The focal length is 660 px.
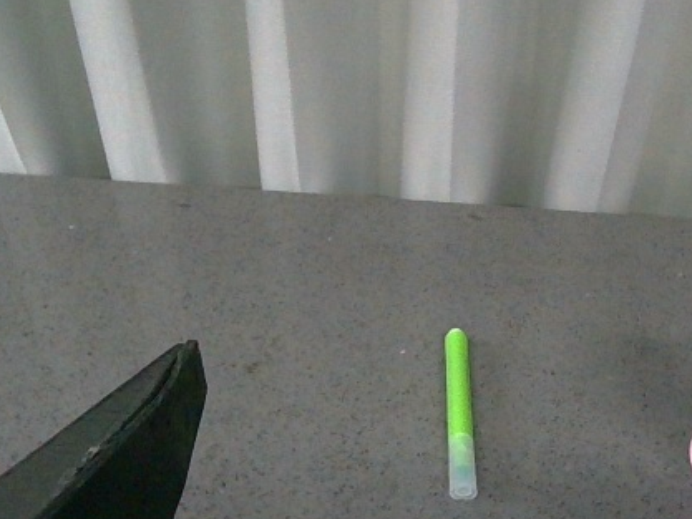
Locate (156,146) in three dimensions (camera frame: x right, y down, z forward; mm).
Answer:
(-186, -113, 671)

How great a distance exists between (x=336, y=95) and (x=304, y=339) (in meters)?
0.26

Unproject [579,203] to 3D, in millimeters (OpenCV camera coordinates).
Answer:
(234, -56, 641)

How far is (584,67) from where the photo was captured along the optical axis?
564 mm

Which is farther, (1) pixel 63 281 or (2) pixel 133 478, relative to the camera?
(1) pixel 63 281

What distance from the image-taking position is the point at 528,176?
2.202 feet

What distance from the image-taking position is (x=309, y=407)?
43.9 centimetres

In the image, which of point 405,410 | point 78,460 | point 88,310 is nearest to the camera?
point 78,460

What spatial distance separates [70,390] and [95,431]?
41.3 cm

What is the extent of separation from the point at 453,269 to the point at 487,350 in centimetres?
10.4

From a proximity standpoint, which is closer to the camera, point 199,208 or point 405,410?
point 405,410

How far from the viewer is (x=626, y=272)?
1.827ft

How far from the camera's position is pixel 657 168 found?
25.47 inches

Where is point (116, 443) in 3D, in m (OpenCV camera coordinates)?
(-0.026, 0.021, 0.078)

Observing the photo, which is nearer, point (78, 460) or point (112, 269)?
point (78, 460)

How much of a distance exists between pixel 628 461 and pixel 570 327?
4.98 inches

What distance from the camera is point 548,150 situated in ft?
2.10

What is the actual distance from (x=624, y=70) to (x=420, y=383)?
33.0 cm

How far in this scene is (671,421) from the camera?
0.42 metres

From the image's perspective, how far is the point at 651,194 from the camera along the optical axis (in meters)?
0.66

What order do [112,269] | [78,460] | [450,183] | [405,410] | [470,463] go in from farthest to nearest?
[450,183], [112,269], [405,410], [470,463], [78,460]

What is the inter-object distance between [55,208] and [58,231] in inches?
1.84

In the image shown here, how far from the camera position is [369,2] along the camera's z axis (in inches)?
23.46
